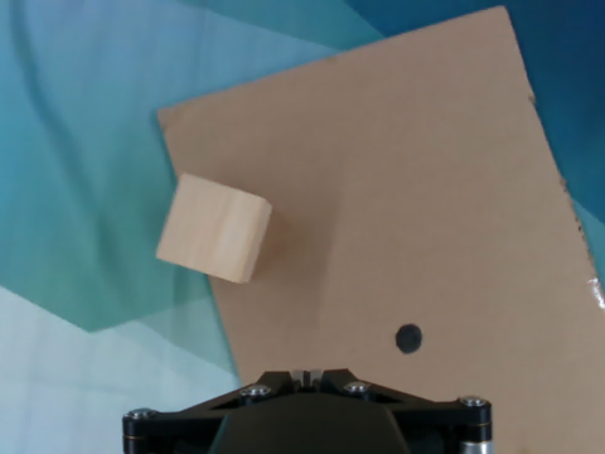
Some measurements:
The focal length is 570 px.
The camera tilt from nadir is 1°.
